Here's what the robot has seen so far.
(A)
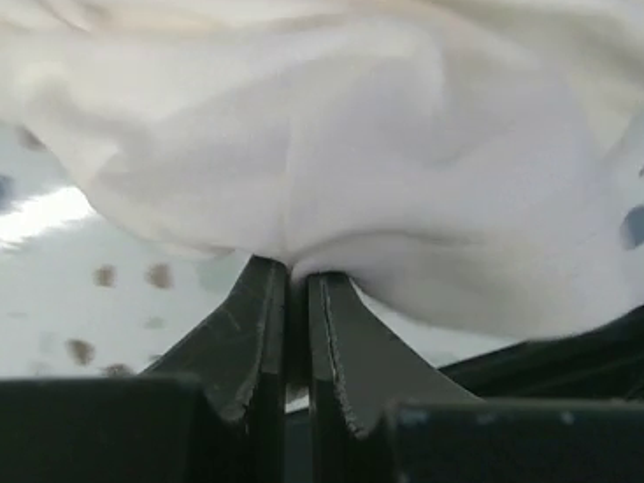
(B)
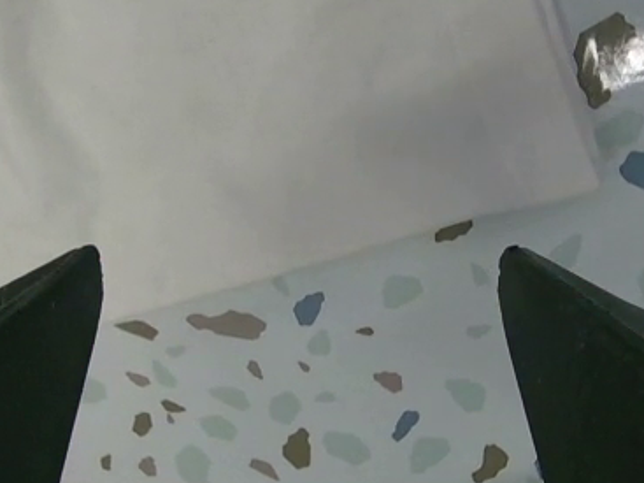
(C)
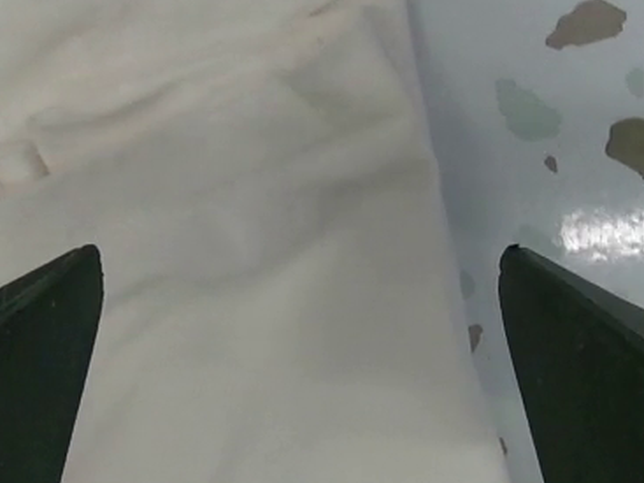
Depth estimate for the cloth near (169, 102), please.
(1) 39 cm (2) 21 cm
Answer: 2
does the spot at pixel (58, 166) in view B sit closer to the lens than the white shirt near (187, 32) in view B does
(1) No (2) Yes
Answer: 1
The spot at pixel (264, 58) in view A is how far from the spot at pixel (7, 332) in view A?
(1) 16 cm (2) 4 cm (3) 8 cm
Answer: 1
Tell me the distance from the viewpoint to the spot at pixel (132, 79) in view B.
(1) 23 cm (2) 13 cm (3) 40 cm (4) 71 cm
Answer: 1
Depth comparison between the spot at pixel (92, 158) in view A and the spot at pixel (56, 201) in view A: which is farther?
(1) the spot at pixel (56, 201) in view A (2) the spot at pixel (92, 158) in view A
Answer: 1
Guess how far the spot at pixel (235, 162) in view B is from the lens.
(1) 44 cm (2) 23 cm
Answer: 2
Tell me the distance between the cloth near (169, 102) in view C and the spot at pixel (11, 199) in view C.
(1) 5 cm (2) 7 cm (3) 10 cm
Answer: 2
